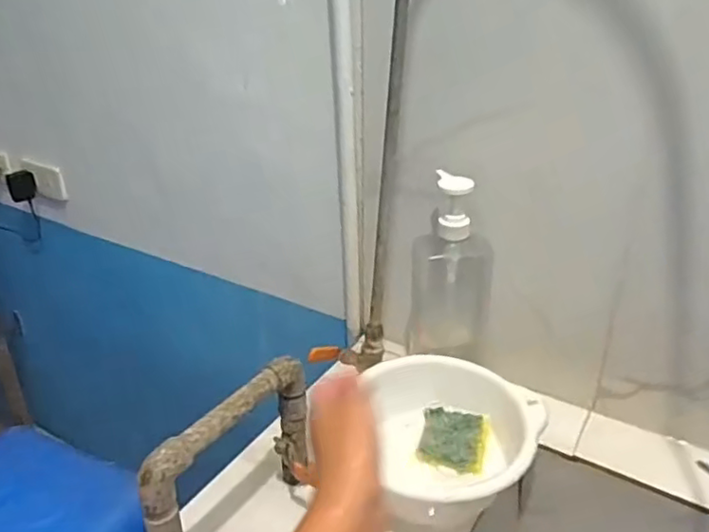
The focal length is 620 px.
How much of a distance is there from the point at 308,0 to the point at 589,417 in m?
0.616

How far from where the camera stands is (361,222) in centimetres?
82.4

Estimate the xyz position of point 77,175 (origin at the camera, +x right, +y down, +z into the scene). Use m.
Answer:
(-0.536, -0.175, 1.197)

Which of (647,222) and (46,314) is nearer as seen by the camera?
(647,222)

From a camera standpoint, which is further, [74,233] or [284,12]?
[74,233]

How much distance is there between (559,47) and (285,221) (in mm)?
487

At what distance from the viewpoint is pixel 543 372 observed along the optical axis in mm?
778

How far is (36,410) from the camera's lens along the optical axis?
1.689 m

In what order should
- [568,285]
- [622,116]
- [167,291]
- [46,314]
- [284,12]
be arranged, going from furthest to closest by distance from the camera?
[46,314], [167,291], [284,12], [568,285], [622,116]

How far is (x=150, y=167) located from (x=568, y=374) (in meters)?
0.738

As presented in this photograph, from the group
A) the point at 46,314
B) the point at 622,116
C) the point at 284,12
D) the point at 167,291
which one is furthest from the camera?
the point at 46,314

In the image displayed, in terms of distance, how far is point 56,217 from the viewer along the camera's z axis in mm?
1280

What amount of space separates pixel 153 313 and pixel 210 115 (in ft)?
1.654

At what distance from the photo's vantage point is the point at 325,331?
996 mm

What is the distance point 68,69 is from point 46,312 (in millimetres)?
727

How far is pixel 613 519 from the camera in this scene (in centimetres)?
83.2

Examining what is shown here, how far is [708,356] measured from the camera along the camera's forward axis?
65.6 cm

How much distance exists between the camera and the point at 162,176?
104.5 cm

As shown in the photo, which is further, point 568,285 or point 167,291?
point 167,291

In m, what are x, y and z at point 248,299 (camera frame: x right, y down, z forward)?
(-0.187, 0.059, 1.089)

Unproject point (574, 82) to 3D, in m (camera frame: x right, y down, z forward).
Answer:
(0.218, -0.182, 0.612)

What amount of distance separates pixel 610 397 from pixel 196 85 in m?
0.701

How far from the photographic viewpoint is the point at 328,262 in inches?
36.72
